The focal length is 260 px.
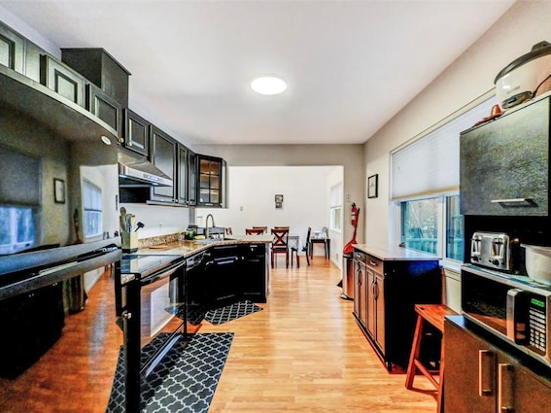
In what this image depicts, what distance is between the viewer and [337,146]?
4.36 metres

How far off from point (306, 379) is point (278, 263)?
4.39m

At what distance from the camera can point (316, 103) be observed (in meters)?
2.73

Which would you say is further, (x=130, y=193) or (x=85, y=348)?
(x=130, y=193)

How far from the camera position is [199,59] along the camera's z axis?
1960 mm

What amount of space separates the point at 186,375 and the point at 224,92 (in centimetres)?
250

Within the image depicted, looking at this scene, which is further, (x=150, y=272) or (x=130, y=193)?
(x=130, y=193)

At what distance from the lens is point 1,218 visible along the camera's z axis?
597mm

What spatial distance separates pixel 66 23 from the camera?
1612mm

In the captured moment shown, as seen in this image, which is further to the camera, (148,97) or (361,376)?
(148,97)

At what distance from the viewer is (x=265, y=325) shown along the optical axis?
116 inches

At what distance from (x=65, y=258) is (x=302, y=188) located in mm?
6854

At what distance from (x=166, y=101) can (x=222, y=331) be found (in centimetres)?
253

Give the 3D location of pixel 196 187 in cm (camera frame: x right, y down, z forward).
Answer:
(-119, -30, 394)

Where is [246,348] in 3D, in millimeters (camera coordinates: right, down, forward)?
(-274, 1348, 2454)

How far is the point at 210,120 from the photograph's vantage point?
10.7ft

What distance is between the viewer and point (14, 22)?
1.56 m

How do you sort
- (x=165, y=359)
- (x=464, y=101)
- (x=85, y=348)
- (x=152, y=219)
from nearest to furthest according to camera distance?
(x=85, y=348) → (x=464, y=101) → (x=165, y=359) → (x=152, y=219)

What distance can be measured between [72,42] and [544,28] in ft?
9.15

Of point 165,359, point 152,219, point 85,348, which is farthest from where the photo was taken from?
point 152,219

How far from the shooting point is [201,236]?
4072 mm

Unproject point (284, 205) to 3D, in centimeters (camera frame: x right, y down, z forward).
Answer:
(26, -3, 743)

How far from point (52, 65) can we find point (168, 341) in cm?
211
